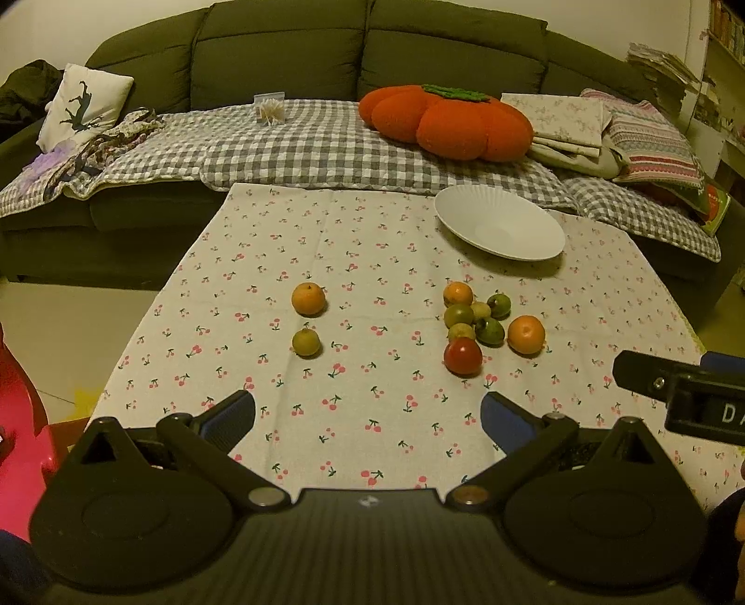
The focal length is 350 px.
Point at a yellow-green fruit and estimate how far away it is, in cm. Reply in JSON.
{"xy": [305, 342], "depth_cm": 32.5}
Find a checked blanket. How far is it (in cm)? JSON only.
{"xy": [298, 144], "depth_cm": 57.3}
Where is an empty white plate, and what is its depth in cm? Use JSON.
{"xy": [526, 242], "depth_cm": 49.2}
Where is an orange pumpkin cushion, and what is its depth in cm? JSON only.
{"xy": [447, 121], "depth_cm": 52.5}
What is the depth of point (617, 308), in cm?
41.2
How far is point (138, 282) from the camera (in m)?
0.791
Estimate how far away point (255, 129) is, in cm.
63.6
